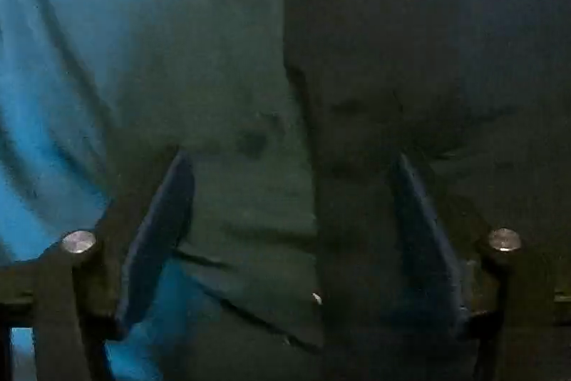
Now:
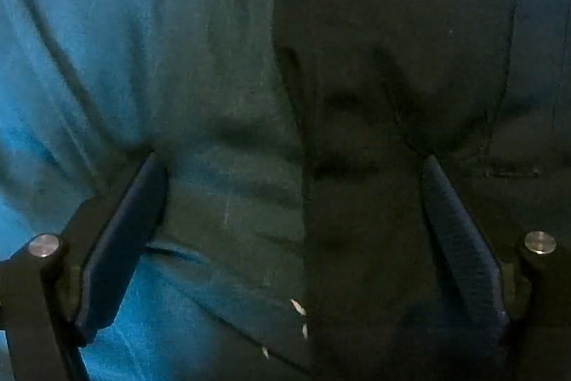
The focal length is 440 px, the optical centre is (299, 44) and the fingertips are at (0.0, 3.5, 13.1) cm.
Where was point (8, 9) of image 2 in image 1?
[30, 31]
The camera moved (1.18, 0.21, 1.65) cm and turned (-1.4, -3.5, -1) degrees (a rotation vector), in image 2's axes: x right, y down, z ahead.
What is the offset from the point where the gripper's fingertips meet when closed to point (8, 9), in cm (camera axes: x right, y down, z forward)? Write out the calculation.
Same point in image 1: (30, 31)
Lens distortion: too large to triangulate
Depth by eye ≈ 14.1 cm
Right of the camera ≈ -11.1 cm
Down from the camera ≈ -1.3 cm
From the fingertips = (right, down, depth) − fingertips = (-11.1, -1.3, 14.1) − (0.0, 3.5, 13.1) = (-11.1, -4.8, 1.0) cm
If I closed now, would that point be between the fingertips? no
